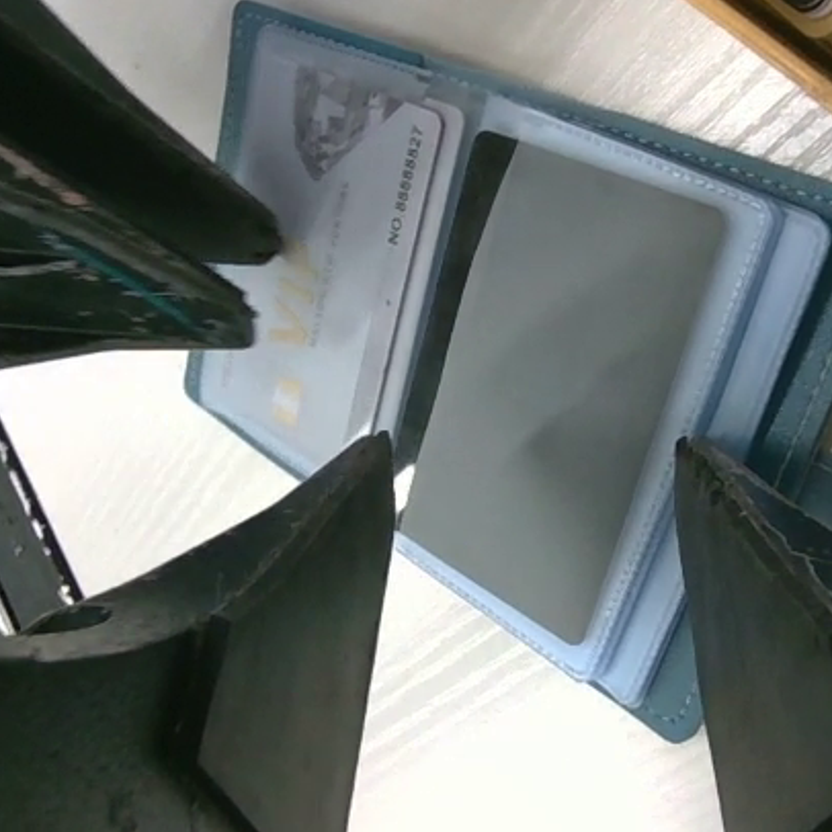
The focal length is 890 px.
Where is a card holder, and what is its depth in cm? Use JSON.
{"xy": [808, 246], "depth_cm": 13.8}
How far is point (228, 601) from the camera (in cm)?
8.0
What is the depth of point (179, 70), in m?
0.231
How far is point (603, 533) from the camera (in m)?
0.160
